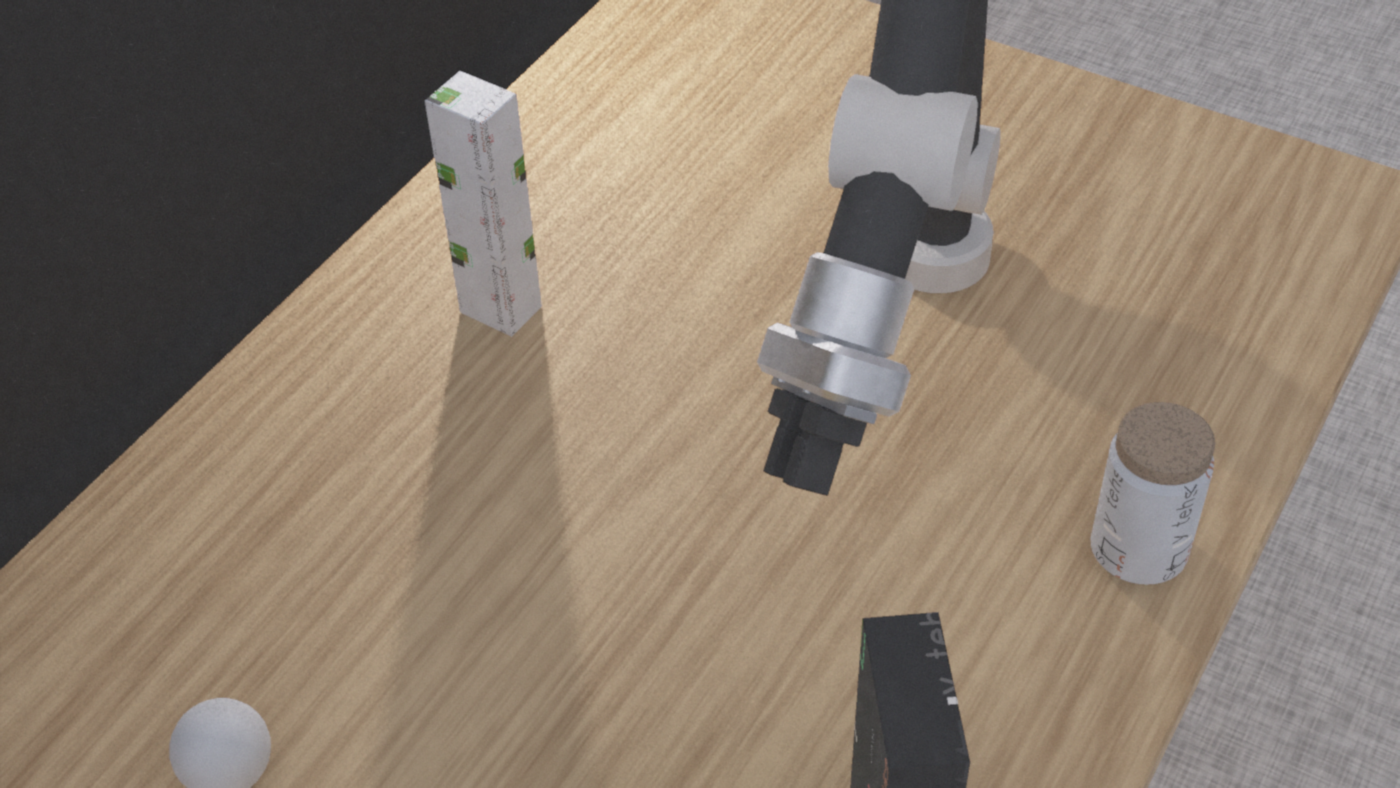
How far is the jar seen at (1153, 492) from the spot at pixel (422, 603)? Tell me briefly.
Close to 45.6 centimeters.
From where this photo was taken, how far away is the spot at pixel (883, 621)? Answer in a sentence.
I'd say 93.2 centimeters.
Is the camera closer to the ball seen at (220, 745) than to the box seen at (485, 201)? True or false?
True
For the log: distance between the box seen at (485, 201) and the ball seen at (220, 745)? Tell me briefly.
Close to 40.3 centimeters.
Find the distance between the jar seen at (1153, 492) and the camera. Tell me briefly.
Approximately 109.1 centimeters.
